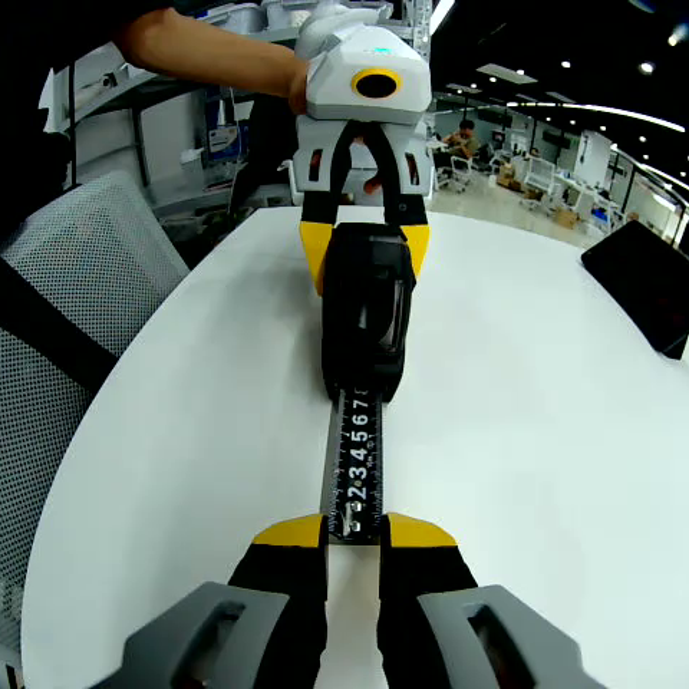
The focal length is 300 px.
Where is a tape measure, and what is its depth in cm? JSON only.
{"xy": [356, 494], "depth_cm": 12.5}
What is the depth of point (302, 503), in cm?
13.5
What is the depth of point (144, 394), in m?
0.172
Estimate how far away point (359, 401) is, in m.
0.162
